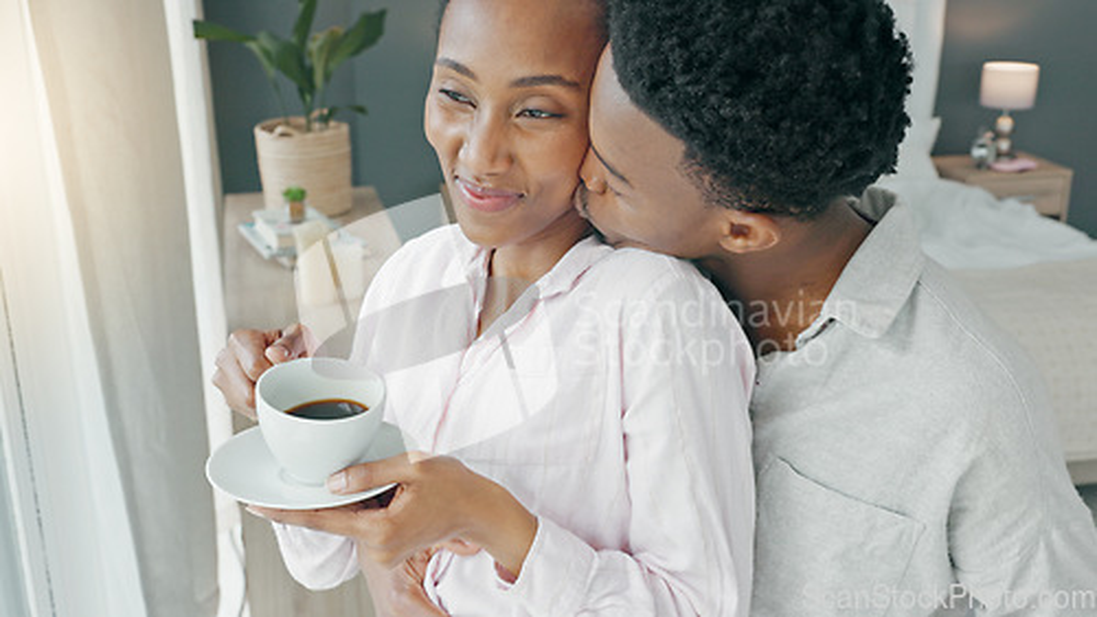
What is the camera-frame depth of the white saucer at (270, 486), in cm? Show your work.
Opposite edges: (209, 456), (403, 452)
Physical span across the line of sight ≈ 14.2 cm
Span in pixels = √((403 − 209)² + (456 − 452)²) = 194 px
Focal length ≈ 970 px
Depth = focal length × physical span ÷ span in pixels = 970 × 14.2 ÷ 194 = 71.0 cm
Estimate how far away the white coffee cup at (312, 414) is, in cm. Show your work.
Opposite edges: (256, 417), (383, 417)
Physical span across the line of sight ≈ 9.2 cm
Span in pixels = 383 − 256 = 127 px
Depth = focal length × physical span ÷ span in pixels = 970 × 9.2 ÷ 127 = 70.3 cm
